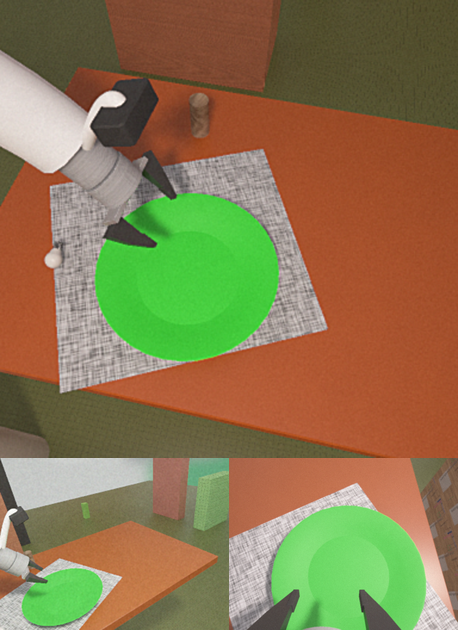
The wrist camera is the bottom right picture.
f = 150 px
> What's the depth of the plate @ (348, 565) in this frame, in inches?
approx. 10.0 inches
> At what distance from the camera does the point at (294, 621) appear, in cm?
approx. 20.8 centimeters
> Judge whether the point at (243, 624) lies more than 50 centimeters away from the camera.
no
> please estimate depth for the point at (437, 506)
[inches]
approx. 30.7 inches
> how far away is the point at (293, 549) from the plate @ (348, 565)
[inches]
approx. 3.7 inches
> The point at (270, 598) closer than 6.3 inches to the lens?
no
